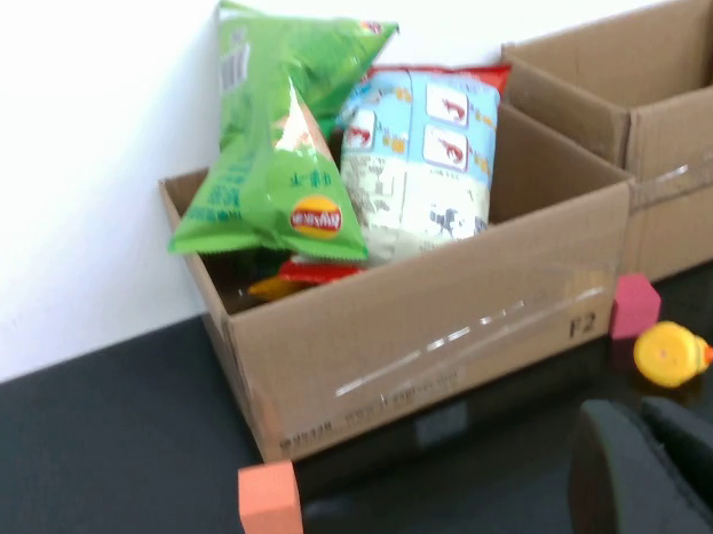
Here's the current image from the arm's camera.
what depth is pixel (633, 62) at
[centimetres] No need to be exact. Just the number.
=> 71
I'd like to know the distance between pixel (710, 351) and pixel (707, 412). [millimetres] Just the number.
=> 47
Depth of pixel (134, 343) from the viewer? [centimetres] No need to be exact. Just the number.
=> 65
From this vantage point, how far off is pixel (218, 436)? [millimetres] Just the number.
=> 543
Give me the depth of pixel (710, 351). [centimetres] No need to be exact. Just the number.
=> 54
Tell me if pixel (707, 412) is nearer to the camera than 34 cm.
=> nope
